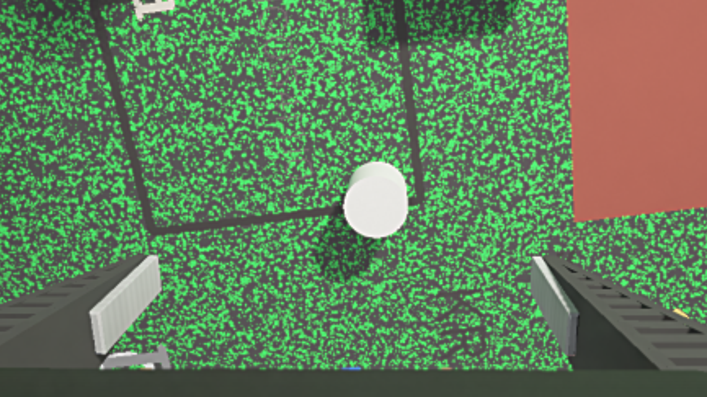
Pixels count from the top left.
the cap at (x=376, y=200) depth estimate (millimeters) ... 224
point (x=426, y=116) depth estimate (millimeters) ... 238
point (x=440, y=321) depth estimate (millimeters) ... 260
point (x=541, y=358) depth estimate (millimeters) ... 262
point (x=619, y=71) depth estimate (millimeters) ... 229
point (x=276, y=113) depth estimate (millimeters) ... 241
